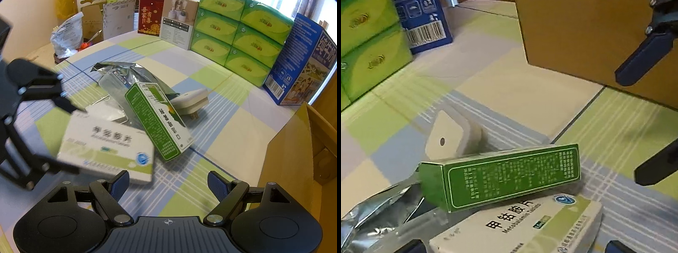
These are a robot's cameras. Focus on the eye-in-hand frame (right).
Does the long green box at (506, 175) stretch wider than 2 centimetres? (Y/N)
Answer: Y
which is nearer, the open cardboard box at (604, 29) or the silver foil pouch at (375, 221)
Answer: The silver foil pouch
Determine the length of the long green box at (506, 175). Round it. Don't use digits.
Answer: Twelve centimetres
